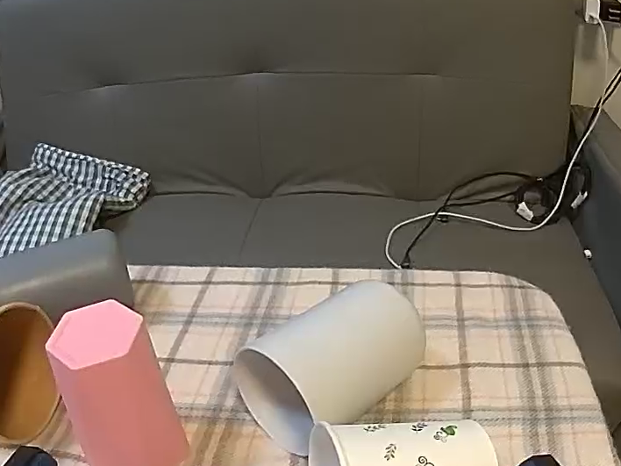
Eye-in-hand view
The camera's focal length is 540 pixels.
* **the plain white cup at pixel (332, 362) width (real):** 6.5 centimeters
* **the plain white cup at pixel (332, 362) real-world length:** 11.8 centimeters
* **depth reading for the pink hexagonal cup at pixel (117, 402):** 25.3 centimeters
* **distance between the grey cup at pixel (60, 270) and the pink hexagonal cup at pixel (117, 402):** 15.7 centimeters
